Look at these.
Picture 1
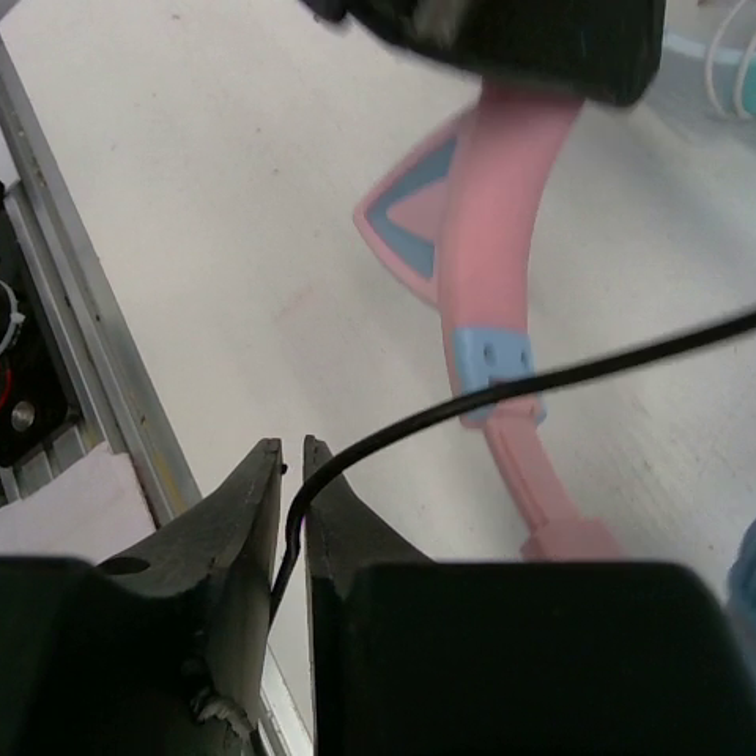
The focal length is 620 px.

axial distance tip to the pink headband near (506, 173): 5.7 centimetres
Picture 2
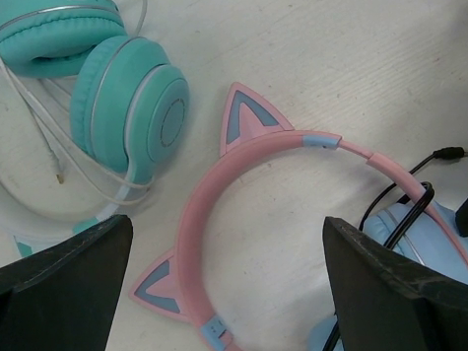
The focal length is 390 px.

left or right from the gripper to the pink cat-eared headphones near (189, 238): Left
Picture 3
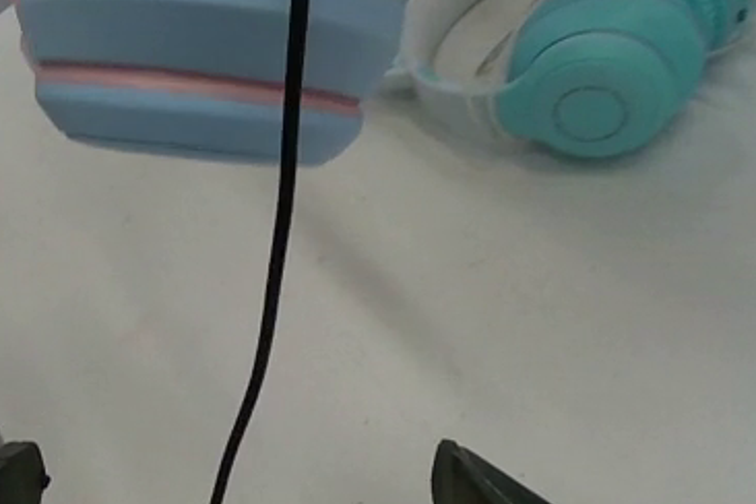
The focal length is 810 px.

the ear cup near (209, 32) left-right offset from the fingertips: Left 0.5 centimetres
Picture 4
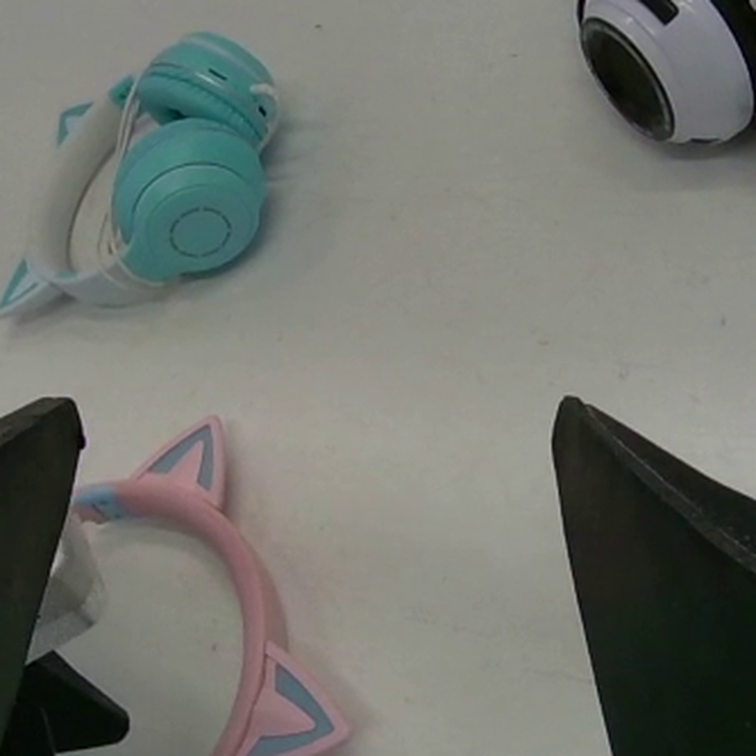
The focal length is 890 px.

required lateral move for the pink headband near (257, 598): Left
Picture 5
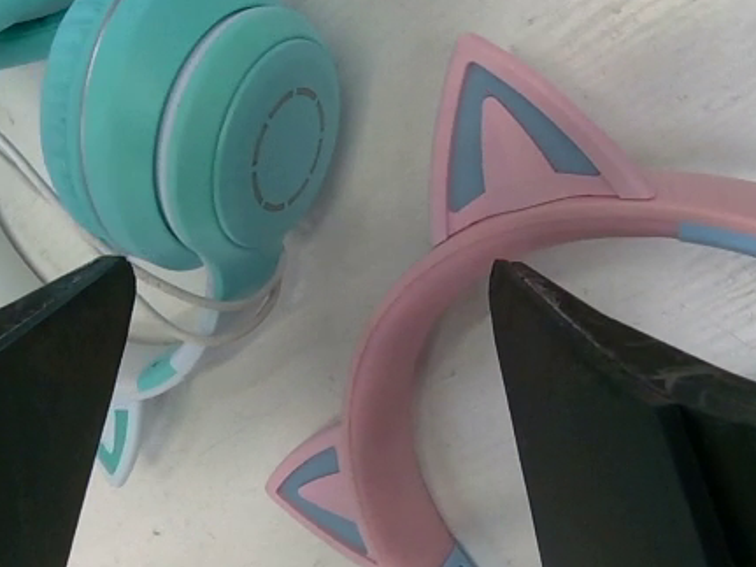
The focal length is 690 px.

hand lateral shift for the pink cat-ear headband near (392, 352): Right 2.2 centimetres
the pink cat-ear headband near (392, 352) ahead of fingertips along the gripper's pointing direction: 1.0 centimetres
